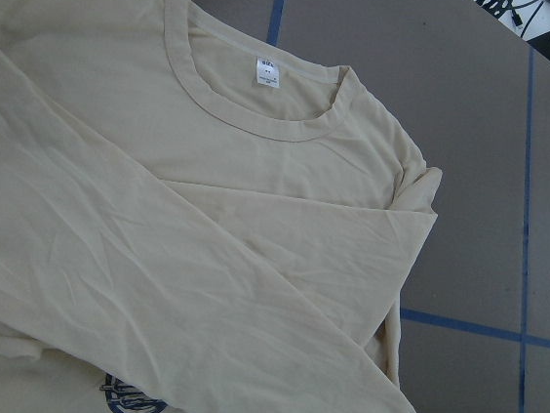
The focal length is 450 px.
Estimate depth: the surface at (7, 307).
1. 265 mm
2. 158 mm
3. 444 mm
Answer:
1
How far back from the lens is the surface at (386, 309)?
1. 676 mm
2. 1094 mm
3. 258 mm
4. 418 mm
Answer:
4
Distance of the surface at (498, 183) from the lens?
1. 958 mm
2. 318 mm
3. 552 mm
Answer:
3
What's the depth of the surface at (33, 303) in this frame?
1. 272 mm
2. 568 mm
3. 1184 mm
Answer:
1
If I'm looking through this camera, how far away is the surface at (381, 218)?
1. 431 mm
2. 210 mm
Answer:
1
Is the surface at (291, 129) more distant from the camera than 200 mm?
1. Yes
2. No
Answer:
1
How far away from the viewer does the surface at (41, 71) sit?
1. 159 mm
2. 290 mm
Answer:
2
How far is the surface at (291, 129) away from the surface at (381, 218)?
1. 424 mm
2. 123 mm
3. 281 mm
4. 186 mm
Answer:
2
